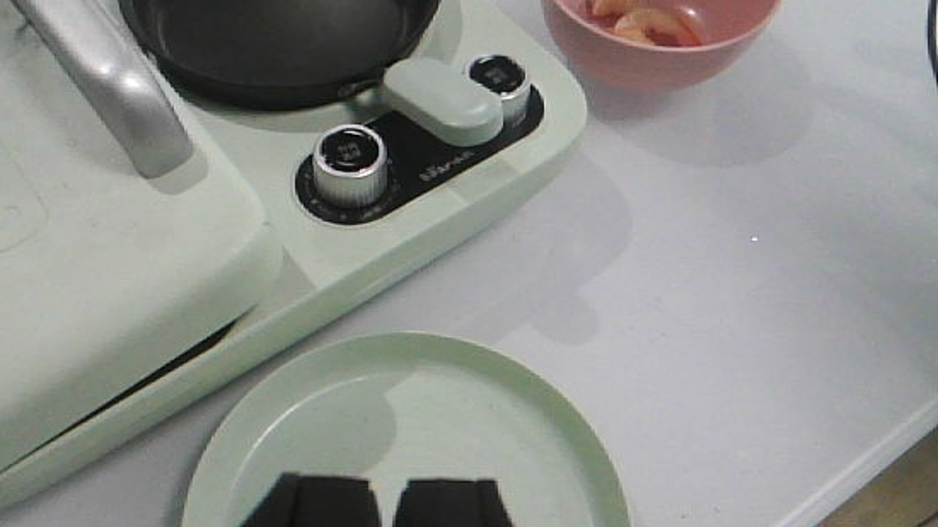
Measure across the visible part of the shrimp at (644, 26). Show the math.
Actual size: about 4.4 cm
Endpoints: (614, 26), (686, 26)
Apparent size = 686 - 614 = 72 px
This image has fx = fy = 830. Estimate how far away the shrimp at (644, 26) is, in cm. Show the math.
Depth = focal length * actual size / apparent size = 830 * 4.4 / 72 = 50.7 cm
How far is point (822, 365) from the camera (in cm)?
40.8
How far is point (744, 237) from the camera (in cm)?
44.8
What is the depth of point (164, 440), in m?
0.38
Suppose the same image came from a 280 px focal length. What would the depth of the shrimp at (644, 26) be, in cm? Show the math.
Depth = focal length * actual size / apparent size = 280 * 4.4 / 72 = 17.1 cm
